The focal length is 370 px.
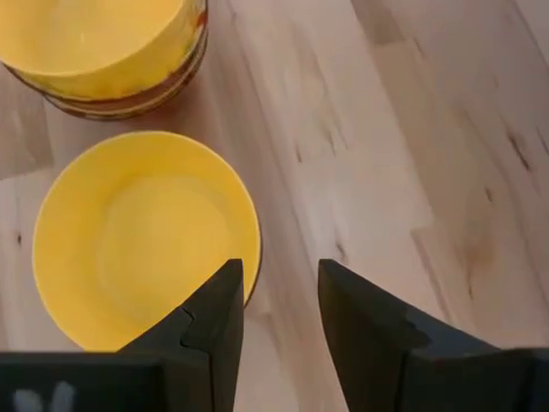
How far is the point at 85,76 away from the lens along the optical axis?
0.542 feet

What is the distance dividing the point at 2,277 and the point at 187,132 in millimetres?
169

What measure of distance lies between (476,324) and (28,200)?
33.2 cm

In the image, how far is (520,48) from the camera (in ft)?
1.029

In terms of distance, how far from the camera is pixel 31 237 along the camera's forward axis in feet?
0.843

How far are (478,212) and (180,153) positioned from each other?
0.217 meters

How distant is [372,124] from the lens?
0.957ft

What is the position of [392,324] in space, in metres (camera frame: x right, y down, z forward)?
(0.021, 0.022, 0.069)

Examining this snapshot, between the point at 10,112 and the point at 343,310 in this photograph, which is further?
the point at 10,112

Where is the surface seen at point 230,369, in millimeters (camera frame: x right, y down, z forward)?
(-9, 34, 76)

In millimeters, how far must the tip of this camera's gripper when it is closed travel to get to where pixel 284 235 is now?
159

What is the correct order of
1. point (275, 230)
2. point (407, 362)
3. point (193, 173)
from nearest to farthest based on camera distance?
point (407, 362) < point (193, 173) < point (275, 230)

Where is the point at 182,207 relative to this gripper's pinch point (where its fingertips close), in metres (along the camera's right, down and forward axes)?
(-0.060, -0.019, 0.122)

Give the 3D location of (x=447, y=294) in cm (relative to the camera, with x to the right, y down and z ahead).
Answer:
(12.0, 6.2, 26.6)

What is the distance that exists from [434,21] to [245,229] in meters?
0.248

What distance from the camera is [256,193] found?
27.4 cm

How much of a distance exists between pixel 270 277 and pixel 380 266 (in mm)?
78

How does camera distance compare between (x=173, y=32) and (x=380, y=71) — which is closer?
(x=173, y=32)

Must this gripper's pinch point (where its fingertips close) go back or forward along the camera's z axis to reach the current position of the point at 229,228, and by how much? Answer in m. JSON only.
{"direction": "forward", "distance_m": 0.109}

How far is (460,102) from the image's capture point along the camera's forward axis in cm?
30.0

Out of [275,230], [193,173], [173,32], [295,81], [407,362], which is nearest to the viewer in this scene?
[407,362]

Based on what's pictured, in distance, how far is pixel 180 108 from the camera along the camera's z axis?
28.6 cm

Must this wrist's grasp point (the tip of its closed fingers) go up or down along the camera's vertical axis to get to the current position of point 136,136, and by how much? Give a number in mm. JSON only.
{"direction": "up", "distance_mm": 57}

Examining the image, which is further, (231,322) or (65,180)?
(65,180)

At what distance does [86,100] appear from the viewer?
185mm

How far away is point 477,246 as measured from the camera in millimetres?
275
